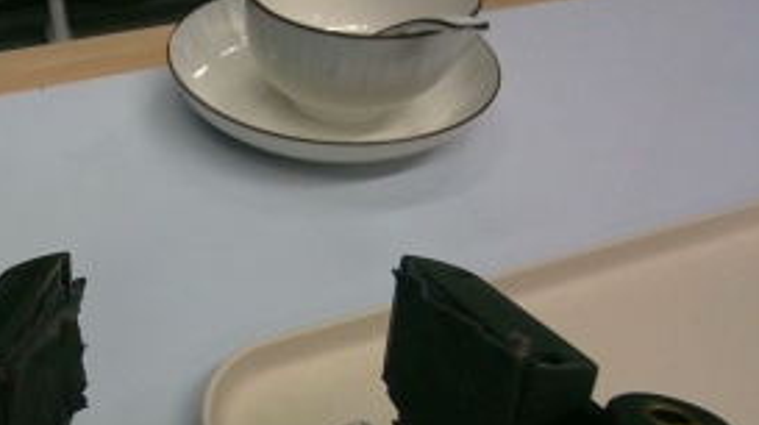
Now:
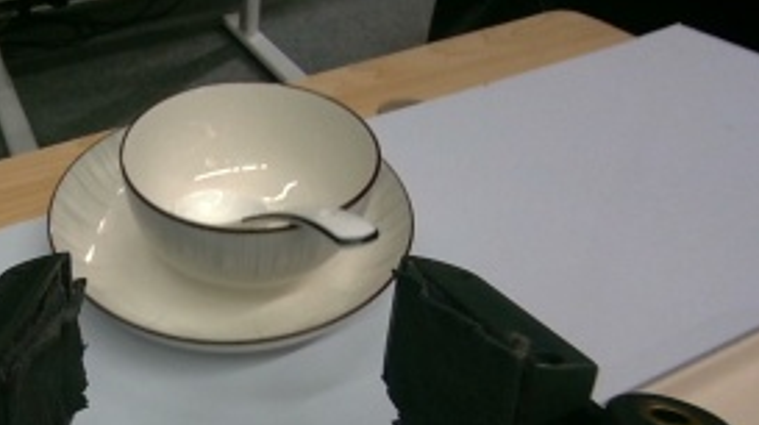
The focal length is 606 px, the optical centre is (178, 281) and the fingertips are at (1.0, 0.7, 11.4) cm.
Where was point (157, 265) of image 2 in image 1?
[266, 99]
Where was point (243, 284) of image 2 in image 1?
[345, 111]
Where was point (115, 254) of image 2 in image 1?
[221, 93]
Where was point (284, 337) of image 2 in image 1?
[385, 148]
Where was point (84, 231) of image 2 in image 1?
[195, 71]
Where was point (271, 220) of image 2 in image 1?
[386, 32]
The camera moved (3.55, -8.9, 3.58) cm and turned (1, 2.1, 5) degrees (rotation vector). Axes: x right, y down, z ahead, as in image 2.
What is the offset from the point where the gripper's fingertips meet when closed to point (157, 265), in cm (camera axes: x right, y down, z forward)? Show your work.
Same point in image 1: (266, 99)
Lens distortion: small
Corrected for the turn = (266, 99) rotated by (-1, -2.1, -5) degrees = (228, 105)
Shift in y = 105 - 265 = -160 px
Pixels from centre = 105 - 281 = -176 px
Depth = (focal length * move down - pixels from centre * move ahead) / shift = (606 * (-8.9) - (-176) * 3.58) / (-160) = (-5393.4 - (-630.08)) / (-160) = -4763.32 / (-160) = 29.8 cm
Right of the camera = (x - centre x) * depth / focal length = (157 - 178) * 29.8 / 606 = -1.0 cm
Down from the camera = (y - centre y) * depth / focal length = (265 - 281) * 29.8 / 606 = -0.8 cm
From the fingertips = (right, down, depth) - fingertips = (-1.0, -0.8, 29.8) - (1.0, 0.7, 11.4) = (-2.0, -1.5, 18.4) cm
Would closing now pinch that exact spot? no
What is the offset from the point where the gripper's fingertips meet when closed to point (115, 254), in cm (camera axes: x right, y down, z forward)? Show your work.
Same point in image 1: (221, 93)
Lens distortion: small
Corrected for the turn = (221, 93) rotated by (-1, -2.1, -5) degrees = (183, 103)
Shift in y = 103 - 254 = -151 px
Pixels from centre = 103 - 281 = -178 px
Depth = (focal length * move down - pixels from centre * move ahead) / shift = (606 * (-8.9) - (-178) * 3.58) / (-151) = (-5393.4 - (-637.24)) / (-151) = -4756.16 / (-151) = 31.5 cm
Right of the camera = (x - centre x) * depth / focal length = (115 - 178) * 31.5 / 606 = -3.3 cm
Down from the camera = (y - centre y) * depth / focal length = (254 - 281) * 31.5 / 606 = -1.4 cm
From the fingertips = (right, down, depth) - fingertips = (-3.3, -1.4, 31.5) - (1.0, 0.7, 11.4) = (-4.3, -2.1, 20.1) cm
Would closing now pinch that exact spot? no
